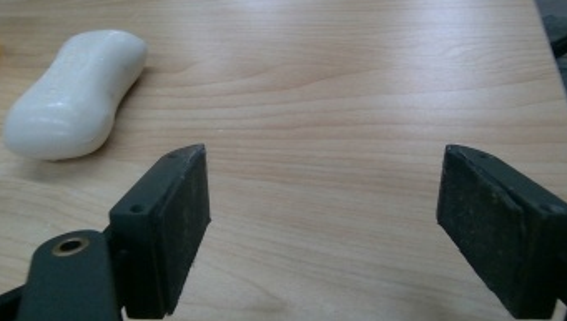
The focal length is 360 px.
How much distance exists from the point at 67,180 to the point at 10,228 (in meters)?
0.029

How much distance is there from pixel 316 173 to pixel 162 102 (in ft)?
0.346

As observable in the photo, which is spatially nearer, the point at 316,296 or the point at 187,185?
the point at 187,185

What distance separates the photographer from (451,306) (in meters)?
0.111

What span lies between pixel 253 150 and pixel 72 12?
0.258 meters

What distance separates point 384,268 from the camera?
123 millimetres

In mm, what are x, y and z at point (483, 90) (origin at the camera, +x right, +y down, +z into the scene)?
(97, -34, 171)

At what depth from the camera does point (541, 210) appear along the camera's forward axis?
65 mm

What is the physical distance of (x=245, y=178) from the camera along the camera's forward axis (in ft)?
0.521

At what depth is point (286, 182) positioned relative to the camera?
154mm

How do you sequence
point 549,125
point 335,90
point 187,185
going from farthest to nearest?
point 335,90
point 549,125
point 187,185

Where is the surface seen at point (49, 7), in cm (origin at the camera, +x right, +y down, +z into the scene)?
(-21.8, -14.2, 33.6)

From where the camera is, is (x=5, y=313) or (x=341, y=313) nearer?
(x=5, y=313)

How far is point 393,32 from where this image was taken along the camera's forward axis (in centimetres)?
21.7

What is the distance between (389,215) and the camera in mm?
136

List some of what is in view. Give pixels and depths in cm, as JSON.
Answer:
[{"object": "soap", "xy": [75, 93], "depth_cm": 17.3}]

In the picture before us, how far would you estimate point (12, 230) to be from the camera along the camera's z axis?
0.528 feet

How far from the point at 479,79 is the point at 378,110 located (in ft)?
0.182
